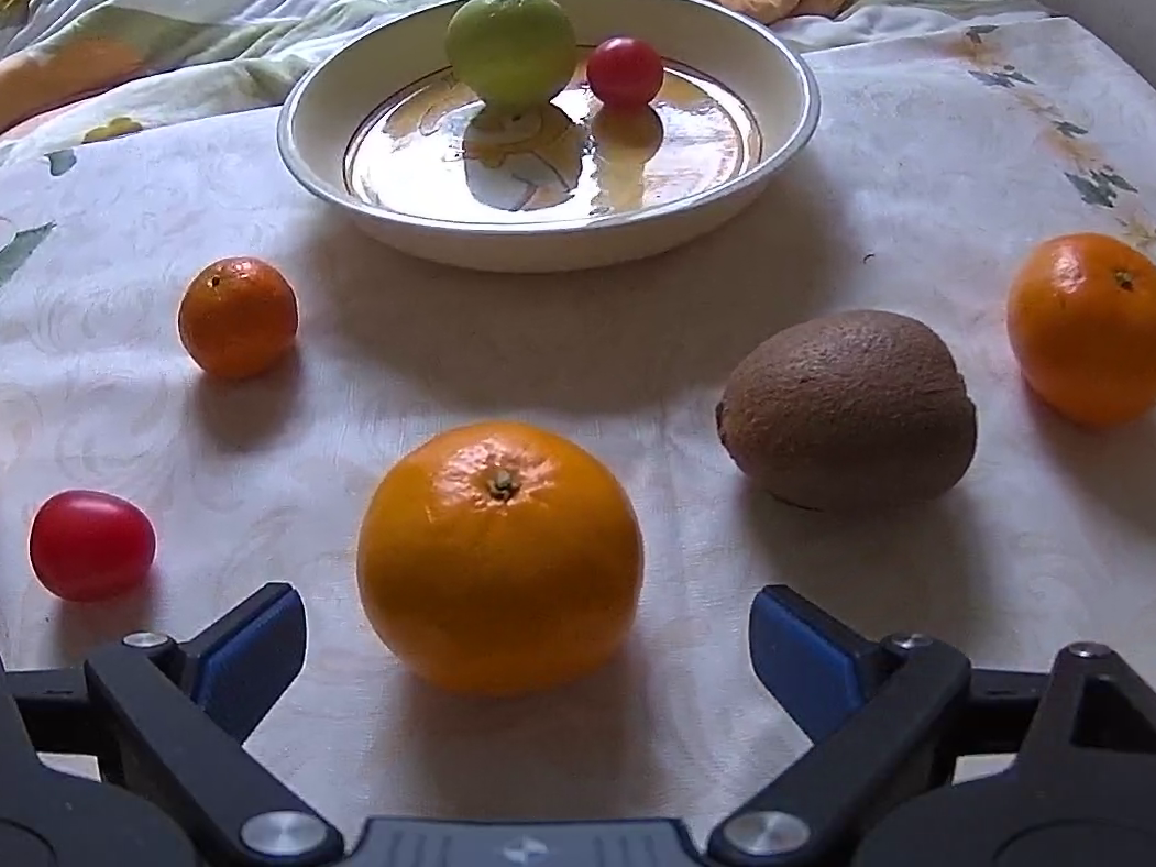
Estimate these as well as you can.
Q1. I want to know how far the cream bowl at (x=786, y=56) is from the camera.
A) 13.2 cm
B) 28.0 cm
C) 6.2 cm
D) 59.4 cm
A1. B) 28.0 cm

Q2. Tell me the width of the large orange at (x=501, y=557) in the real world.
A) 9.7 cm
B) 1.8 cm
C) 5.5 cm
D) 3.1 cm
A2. C) 5.5 cm

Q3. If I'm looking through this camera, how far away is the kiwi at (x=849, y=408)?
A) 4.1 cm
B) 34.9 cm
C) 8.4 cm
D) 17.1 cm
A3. D) 17.1 cm

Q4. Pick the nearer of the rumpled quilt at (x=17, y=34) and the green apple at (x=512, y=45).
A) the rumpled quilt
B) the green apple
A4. B) the green apple

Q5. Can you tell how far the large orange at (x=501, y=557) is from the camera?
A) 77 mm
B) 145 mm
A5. B) 145 mm

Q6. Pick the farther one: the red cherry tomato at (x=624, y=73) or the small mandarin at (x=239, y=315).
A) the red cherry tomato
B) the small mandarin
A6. A) the red cherry tomato

